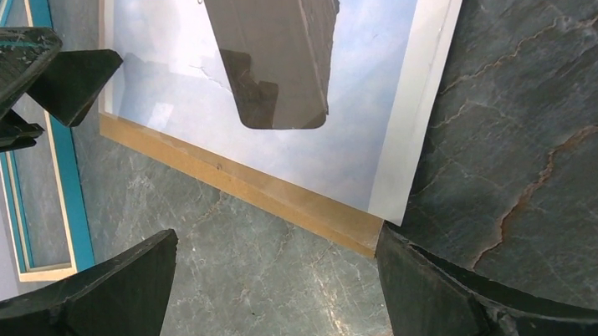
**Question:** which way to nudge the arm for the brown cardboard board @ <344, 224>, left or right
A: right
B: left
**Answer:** A

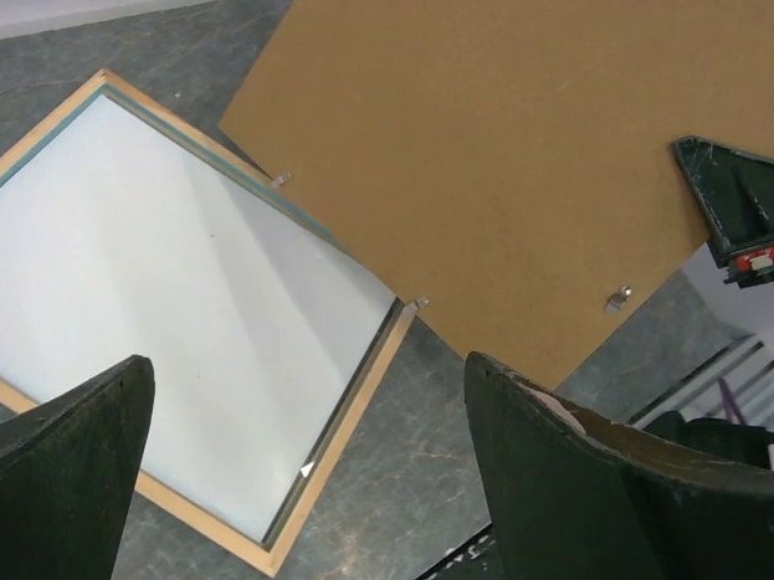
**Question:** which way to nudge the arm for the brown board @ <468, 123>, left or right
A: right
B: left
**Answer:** A

